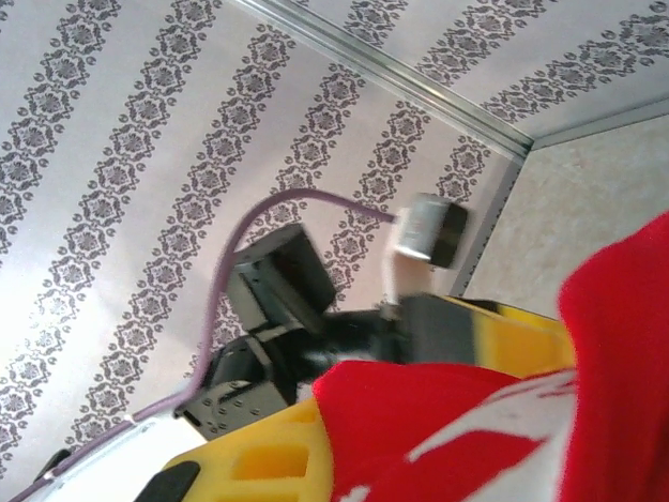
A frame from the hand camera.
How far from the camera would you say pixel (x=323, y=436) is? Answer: 7.1 centimeters
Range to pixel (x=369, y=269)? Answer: 77.6 centimeters
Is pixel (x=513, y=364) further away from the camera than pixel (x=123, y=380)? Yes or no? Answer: No
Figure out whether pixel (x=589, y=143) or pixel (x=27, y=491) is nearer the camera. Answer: Pixel (x=27, y=491)
